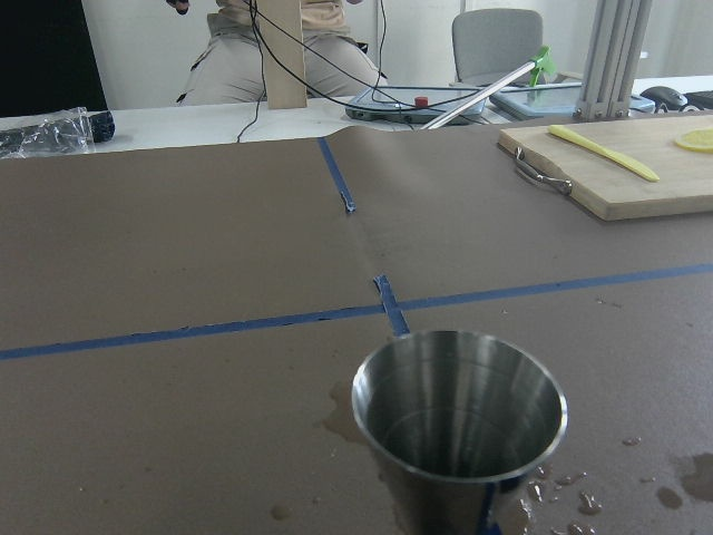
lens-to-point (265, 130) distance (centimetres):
108.4
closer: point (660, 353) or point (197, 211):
point (660, 353)
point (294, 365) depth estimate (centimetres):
30.2
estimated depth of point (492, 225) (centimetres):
45.1
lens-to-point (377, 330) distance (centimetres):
32.8
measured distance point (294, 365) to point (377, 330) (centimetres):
5.8
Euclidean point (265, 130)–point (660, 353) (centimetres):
92.9
